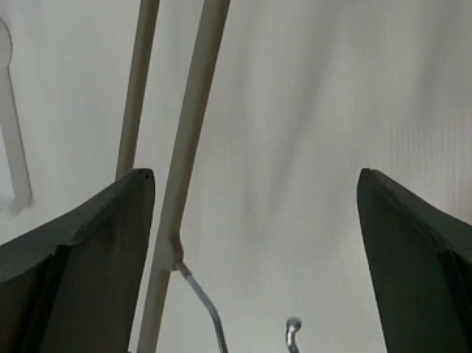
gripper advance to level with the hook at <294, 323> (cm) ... 4.7
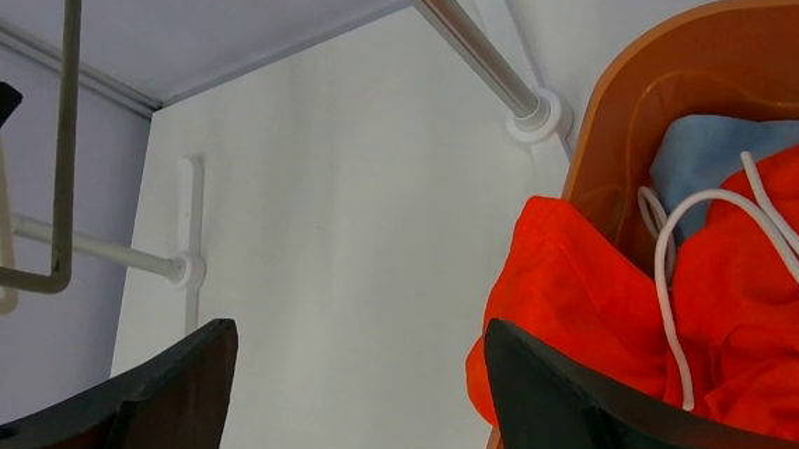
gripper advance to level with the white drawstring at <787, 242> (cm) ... 11.4
